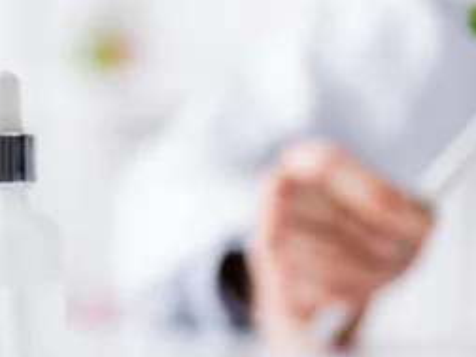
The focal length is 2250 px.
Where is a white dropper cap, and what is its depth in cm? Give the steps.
Pixel: (2, 136)
Edges: (2, 72), (2, 182)
Span in pixels = 182 − 72 = 110 px
Physical span ≈ 3.0 cm
Depth = focal length × physical span / span in pixels = 2250 × 3.0 / 110 = 61.4 cm
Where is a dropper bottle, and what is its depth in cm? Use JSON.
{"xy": [0, 295], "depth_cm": 63.4}
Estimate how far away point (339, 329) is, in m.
0.948
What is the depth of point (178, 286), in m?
1.112
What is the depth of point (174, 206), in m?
1.166
